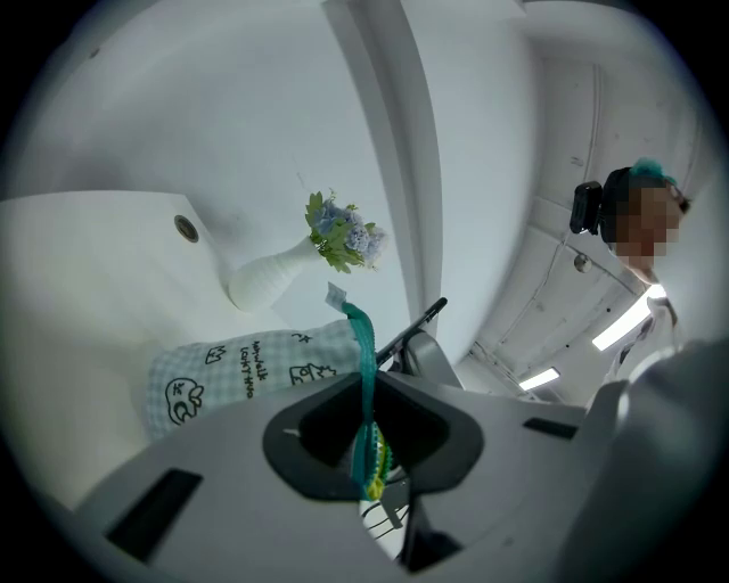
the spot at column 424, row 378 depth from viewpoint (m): 0.112
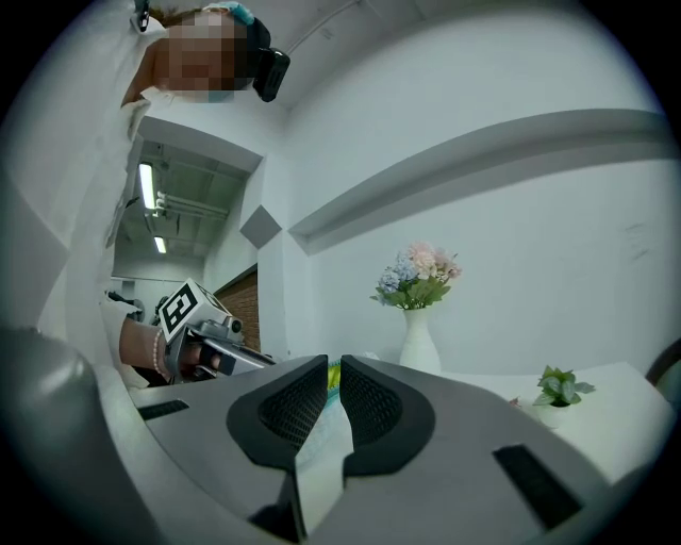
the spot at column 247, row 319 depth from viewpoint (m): 1.741
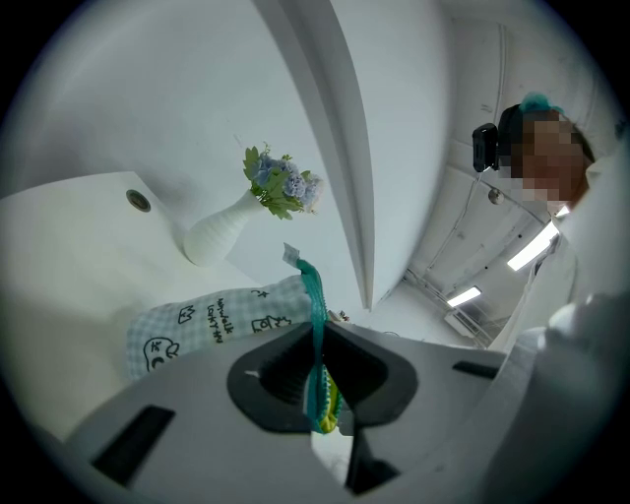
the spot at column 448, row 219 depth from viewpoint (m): 2.006
